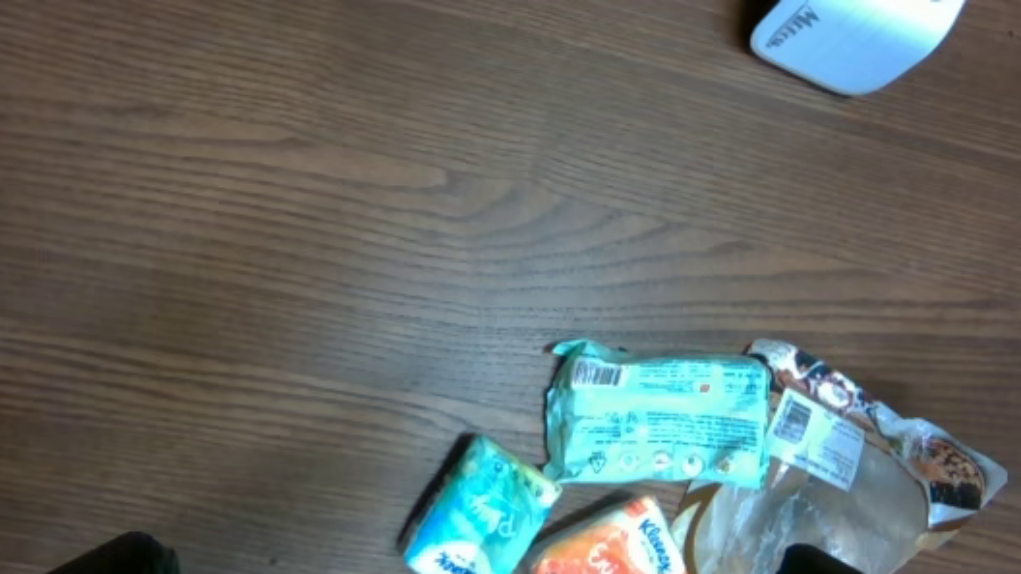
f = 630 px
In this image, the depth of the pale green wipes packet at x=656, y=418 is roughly 0.33 m.
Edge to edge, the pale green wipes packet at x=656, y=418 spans 0.06 m.
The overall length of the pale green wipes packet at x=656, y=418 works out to 0.12 m.
